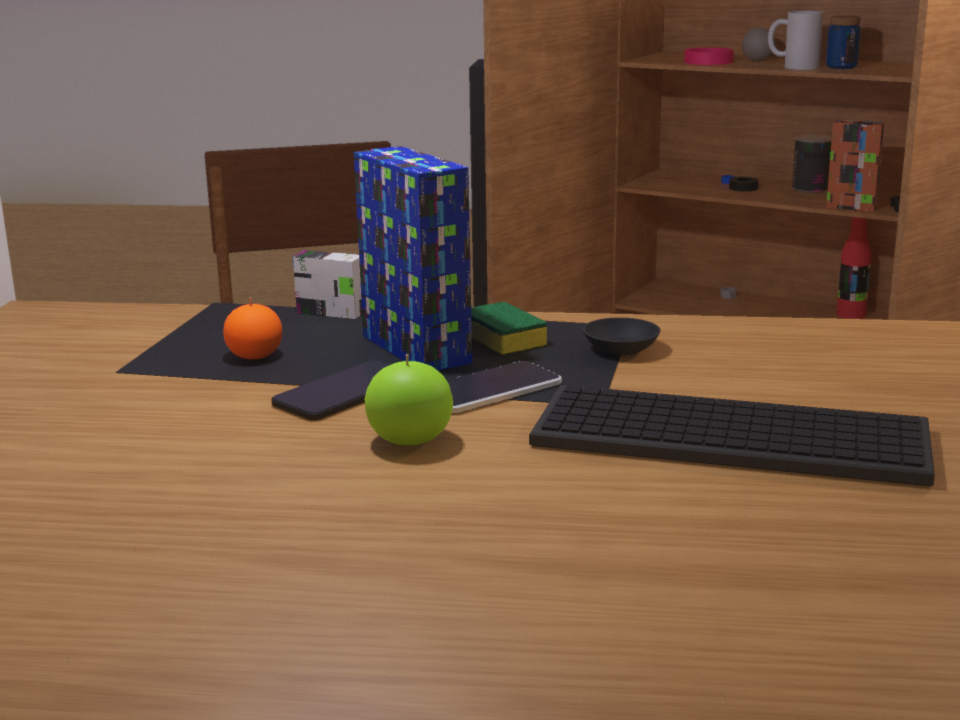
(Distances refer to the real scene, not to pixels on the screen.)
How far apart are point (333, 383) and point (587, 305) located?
142.8 centimetres

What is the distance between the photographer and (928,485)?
1.08 meters

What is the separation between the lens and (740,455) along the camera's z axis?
1119 millimetres

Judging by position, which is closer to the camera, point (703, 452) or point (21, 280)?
point (703, 452)

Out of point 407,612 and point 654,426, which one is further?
point 654,426

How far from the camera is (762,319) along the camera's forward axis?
152.1 cm

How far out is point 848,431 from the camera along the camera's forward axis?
1153 mm

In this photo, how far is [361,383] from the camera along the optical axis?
1313 mm

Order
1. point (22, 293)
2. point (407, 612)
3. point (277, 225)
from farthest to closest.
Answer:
point (22, 293) → point (277, 225) → point (407, 612)

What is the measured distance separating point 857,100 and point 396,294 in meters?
1.54

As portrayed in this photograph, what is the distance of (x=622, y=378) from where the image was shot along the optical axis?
134.1cm

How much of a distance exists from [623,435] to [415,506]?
8.45 inches

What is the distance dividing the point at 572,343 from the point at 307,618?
24.73 inches

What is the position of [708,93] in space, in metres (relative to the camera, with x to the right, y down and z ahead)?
(0.497, -0.580, 2.732)

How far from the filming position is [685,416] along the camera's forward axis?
1193 mm

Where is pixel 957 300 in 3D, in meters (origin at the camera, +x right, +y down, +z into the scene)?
(0.815, -0.102, 2.144)

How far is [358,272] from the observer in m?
1.54

